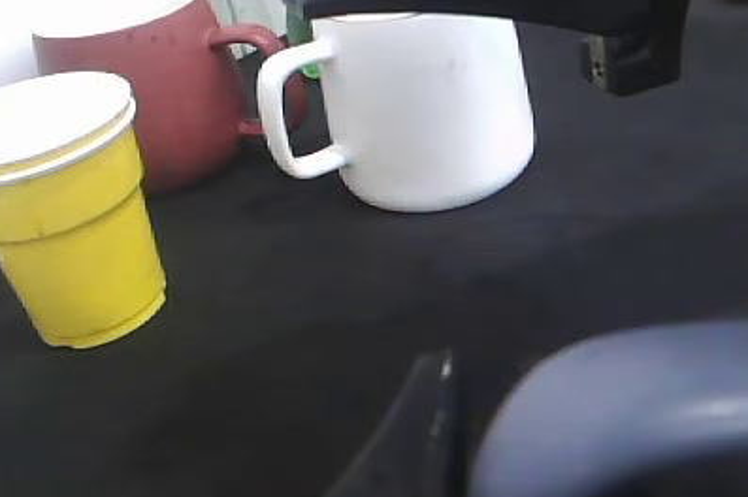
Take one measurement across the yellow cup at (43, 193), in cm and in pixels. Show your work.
Real span ≈ 10.2 cm
Opposite edges: (13, 86), (88, 346)
Span in the image = sqrt((88 - 13)^2 + (346 - 86)^2) = 271 px
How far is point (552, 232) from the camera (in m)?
0.349
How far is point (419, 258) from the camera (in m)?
0.347
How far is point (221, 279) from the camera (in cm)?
35.8
